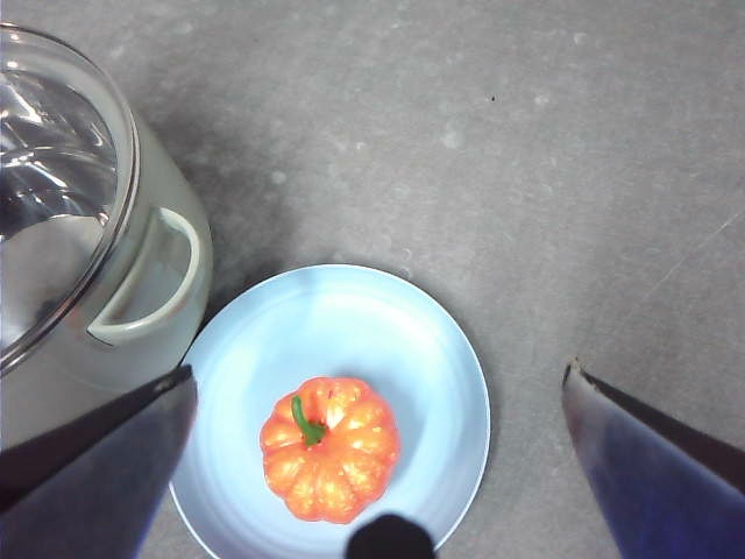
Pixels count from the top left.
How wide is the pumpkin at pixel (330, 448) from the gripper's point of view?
I'd estimate 75 mm.
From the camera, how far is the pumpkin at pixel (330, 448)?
About 285 mm.
